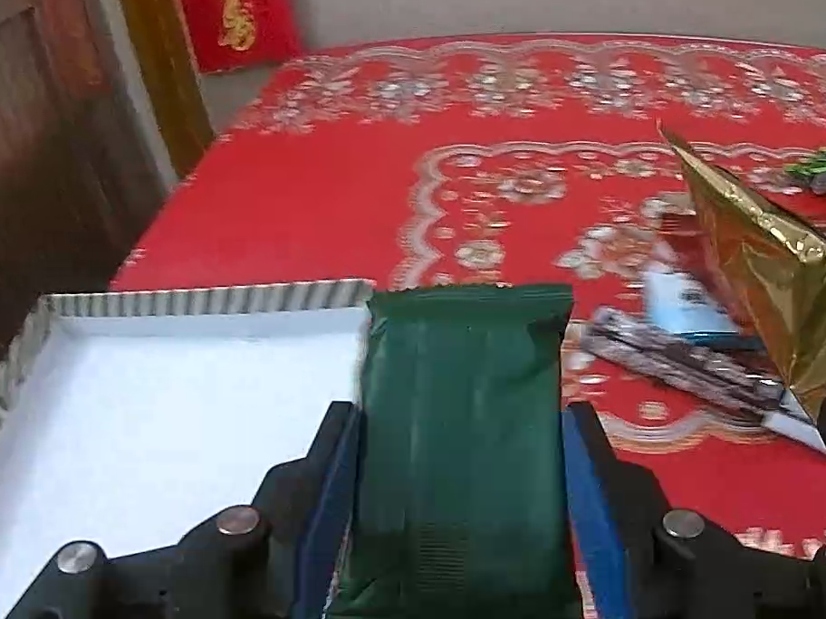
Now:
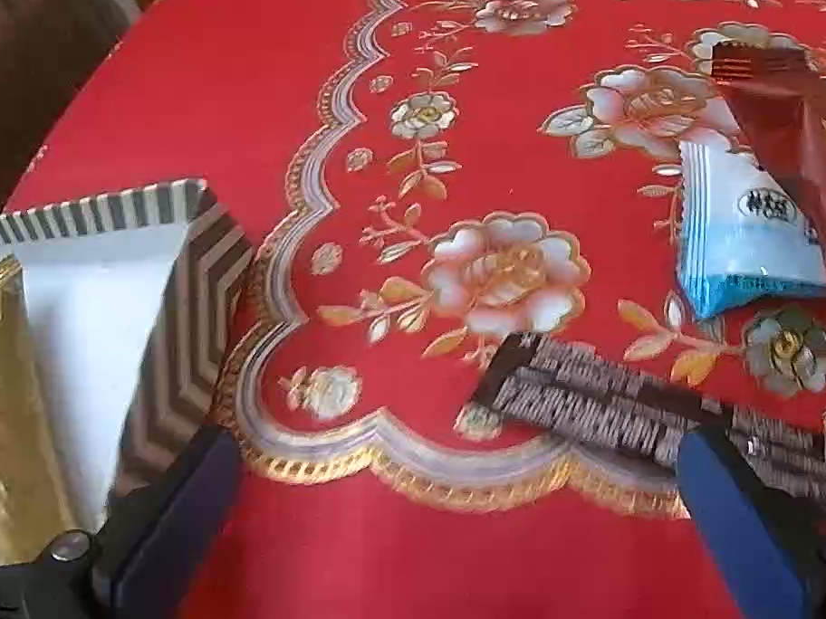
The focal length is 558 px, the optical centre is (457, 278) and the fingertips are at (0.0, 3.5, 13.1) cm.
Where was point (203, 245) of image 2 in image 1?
[368, 326]
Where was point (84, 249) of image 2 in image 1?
[230, 325]
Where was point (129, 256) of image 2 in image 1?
[286, 332]
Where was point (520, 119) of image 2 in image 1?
[543, 258]
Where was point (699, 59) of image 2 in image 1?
[648, 218]
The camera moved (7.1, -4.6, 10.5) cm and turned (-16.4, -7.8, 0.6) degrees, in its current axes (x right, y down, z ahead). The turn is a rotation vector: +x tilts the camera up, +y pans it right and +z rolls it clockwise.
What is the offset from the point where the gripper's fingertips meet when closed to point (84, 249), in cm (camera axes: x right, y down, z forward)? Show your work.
Same point in image 1: (230, 325)
Lens distortion: too large to triangulate
Depth by eye ~ 18.9 cm
Right of the camera ~ -15.1 cm
Down from the camera ~ -1.2 cm
From the fingertips = (right, down, depth) - fingertips = (-15.1, -1.2, 18.9) - (0.0, 3.5, 13.1) = (-15.1, -4.7, 5.8) cm
Between the fingers? no
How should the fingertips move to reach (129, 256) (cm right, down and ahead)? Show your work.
Same point in image 1: (286, 332)
Lens distortion: too large to triangulate
Depth by eye ~ 18.9 cm
Right of the camera ~ -12.6 cm
Down from the camera ~ -0.8 cm
From the fingertips = (right, down, depth) - fingertips = (-12.6, -0.8, 18.9) - (0.0, 3.5, 13.1) = (-12.6, -4.3, 5.8) cm
Between the fingers? no
